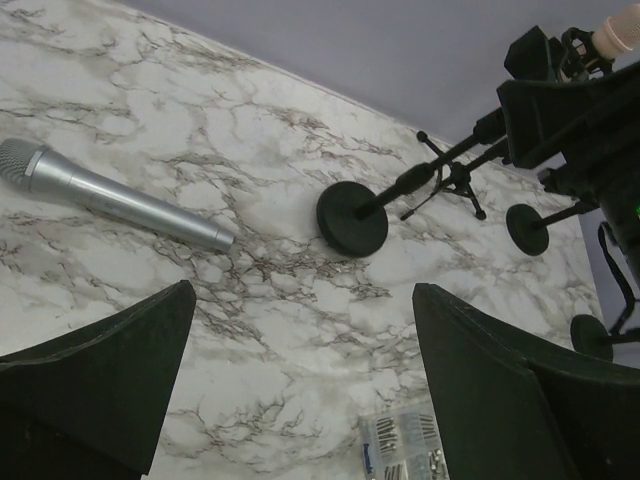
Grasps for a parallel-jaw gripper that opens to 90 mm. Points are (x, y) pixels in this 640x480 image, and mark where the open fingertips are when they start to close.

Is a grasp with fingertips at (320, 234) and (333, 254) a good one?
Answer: No

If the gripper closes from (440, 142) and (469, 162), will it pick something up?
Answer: Yes

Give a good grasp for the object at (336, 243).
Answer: [[443, 141], [462, 168]]

